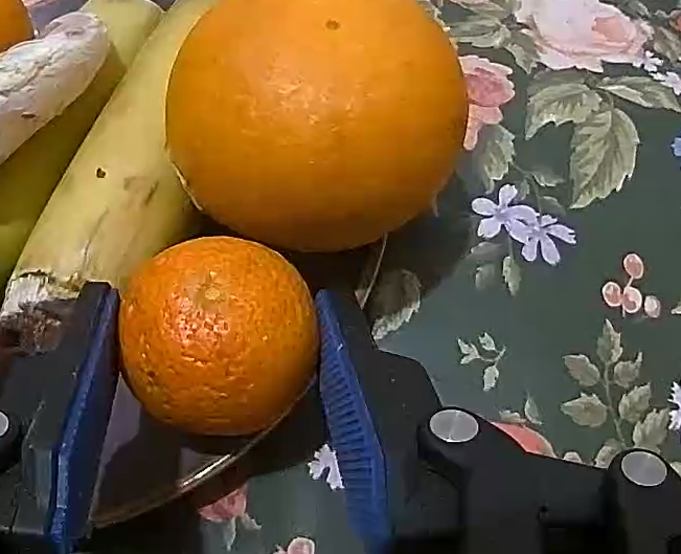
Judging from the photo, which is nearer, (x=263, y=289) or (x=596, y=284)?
(x=263, y=289)

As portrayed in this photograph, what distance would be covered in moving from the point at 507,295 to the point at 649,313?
0.137ft

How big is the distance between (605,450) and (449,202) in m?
0.077

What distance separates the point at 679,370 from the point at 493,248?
0.062 m

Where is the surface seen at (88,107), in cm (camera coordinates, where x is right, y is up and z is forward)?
(-6.6, 4.4, 15.7)

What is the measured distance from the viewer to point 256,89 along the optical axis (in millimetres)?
115

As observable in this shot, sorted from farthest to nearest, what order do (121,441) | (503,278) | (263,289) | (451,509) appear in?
(503,278) → (121,441) → (263,289) → (451,509)

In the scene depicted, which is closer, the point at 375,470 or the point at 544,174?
the point at 375,470

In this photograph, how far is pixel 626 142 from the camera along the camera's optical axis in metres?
0.181

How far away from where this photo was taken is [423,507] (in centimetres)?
7.8

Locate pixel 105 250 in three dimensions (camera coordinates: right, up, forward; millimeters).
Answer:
(-50, 5, 133)

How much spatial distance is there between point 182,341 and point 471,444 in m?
0.050

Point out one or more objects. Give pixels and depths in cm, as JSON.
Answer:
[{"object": "floral tablecloth", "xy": [650, 135], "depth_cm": 18.3}, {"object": "small mandarin", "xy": [218, 334], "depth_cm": 10.6}, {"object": "big orange", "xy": [317, 106], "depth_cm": 11.3}]

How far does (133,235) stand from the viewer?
0.449 ft

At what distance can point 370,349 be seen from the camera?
104 mm

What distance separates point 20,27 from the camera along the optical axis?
165 mm

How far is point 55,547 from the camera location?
6.7 centimetres

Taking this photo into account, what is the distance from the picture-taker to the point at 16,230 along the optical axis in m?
0.146
